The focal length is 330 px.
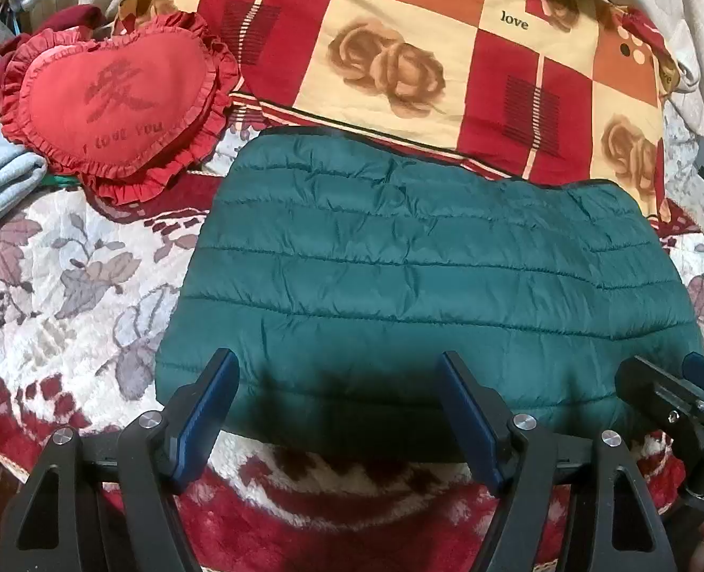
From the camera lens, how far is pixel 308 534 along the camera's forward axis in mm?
161

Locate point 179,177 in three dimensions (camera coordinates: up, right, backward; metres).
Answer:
(0.185, -0.294, -0.483)

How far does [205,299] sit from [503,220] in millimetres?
211

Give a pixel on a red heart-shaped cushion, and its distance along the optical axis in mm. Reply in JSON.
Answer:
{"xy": [111, 98], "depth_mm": 353}

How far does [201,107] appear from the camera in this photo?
17.81 inches

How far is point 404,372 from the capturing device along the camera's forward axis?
0.163 metres

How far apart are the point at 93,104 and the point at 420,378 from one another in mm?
583

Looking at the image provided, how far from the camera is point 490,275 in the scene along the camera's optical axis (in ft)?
0.609

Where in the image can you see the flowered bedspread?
[47, 268]

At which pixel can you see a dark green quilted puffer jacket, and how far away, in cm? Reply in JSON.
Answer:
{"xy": [425, 279], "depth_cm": 18.6}

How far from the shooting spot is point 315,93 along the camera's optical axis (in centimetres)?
47.5

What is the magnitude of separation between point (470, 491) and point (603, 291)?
0.569 ft

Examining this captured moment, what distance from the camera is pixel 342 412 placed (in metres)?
0.162

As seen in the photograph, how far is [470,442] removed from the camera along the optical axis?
3.25 inches

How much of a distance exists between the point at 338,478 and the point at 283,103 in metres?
0.526

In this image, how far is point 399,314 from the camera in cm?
17.5

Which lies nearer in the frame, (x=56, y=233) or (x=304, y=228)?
(x=304, y=228)

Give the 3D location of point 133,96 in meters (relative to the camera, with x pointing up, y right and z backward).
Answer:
(0.306, -0.349, -0.375)

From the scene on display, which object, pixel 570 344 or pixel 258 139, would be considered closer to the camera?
pixel 570 344
